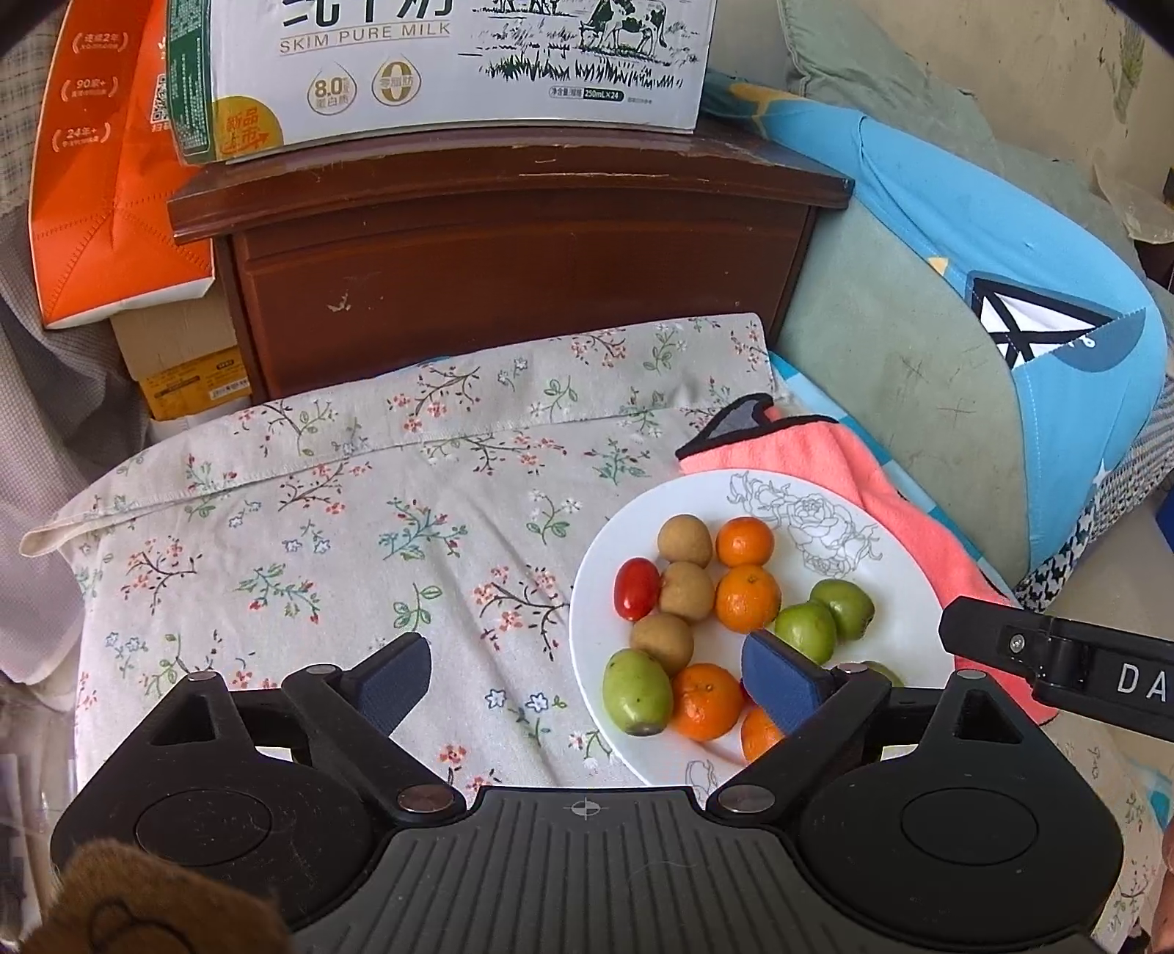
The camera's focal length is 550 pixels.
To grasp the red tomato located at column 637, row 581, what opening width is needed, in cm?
2.1 centimetres
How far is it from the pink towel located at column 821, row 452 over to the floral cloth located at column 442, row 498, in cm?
23.6 centimetres
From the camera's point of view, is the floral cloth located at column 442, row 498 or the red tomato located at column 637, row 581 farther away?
The floral cloth
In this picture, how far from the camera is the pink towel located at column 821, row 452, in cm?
32.8 centimetres
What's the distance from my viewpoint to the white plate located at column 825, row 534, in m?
0.297 metres
